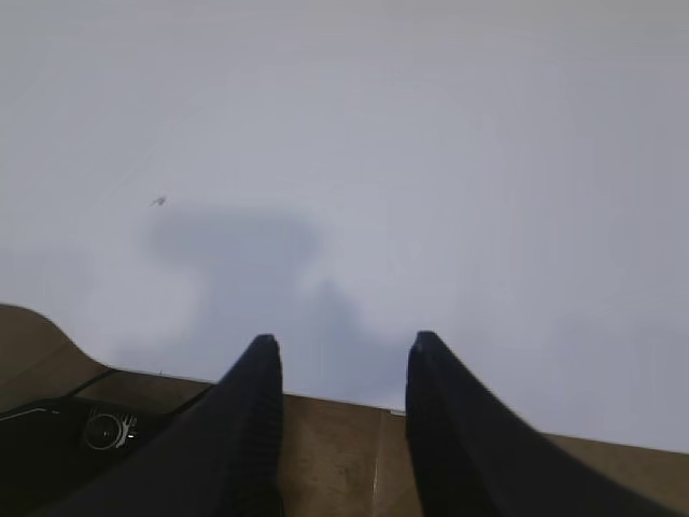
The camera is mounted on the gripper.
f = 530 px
Weighing the point at (x=365, y=362) against the point at (x=476, y=144) for camera distance, the nearer is the point at (x=365, y=362).
The camera is separated from the point at (x=481, y=376) by 288 mm.
Looking through the camera, the point at (x=211, y=489) is about 65 mm away.
From the lens, the point at (x=636, y=320) is about 303 mm away.
The distance of the point at (x=476, y=144) from the point at (x=23, y=194) is about 269 mm.
The camera's distance to the point at (x=364, y=285) comes out to 300 mm.
The point at (x=23, y=194) lies at roughly 304 mm from the camera.
